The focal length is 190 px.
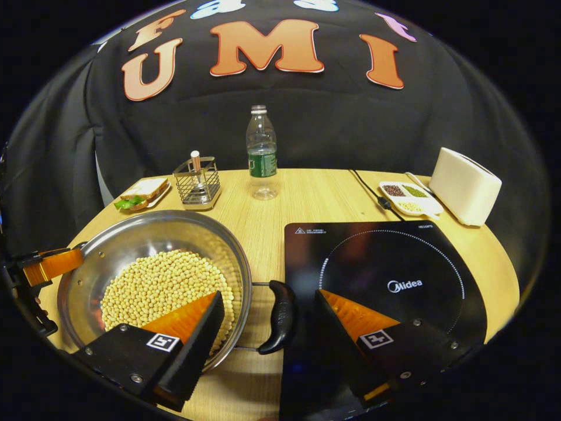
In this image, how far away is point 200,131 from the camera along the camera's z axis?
539 millimetres

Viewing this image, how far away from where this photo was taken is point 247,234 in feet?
1.017

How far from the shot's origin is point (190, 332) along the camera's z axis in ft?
0.245

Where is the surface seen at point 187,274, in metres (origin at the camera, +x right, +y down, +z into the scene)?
(-0.119, 0.095, 0.209)

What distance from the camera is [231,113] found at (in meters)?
0.509

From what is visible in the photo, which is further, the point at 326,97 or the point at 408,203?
the point at 326,97

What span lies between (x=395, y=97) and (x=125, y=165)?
1.041 metres

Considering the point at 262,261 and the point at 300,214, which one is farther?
the point at 300,214

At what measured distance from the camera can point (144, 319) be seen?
0.453 ft

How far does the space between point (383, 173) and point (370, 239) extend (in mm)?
424

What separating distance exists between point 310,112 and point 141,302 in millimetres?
656

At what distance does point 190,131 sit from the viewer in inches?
21.12

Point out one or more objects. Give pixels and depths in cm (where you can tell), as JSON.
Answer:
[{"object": "small tray", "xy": [411, 199], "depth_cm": 38.5}, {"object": "induction cooktop", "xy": [387, 263], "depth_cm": 19.9}, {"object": "white box", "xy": [464, 186]}]

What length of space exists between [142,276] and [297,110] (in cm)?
60.9

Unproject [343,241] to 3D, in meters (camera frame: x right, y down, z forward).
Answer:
(0.085, 0.046, 0.238)

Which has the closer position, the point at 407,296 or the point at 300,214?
the point at 407,296

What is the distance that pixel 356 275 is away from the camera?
0.189 meters

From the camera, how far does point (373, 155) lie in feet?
1.934
